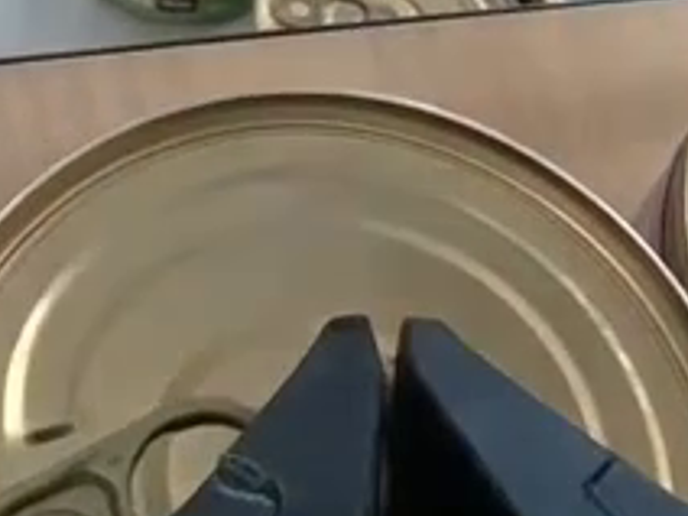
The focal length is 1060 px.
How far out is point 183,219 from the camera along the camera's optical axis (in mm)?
122

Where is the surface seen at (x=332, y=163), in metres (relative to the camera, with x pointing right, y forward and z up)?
(-0.001, 0.125, 0.011)

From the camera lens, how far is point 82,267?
0.12 metres

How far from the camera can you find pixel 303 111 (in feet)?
0.41

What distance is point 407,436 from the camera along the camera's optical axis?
9.7 centimetres

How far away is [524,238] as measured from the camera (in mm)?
127

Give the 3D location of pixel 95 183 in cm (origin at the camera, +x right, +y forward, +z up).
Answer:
(-2.9, 12.1, 0.9)

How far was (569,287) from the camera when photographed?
0.13 metres

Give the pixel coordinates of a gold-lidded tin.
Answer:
[280, 326]

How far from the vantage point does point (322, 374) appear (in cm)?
9.2

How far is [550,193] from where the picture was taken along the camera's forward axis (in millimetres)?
129
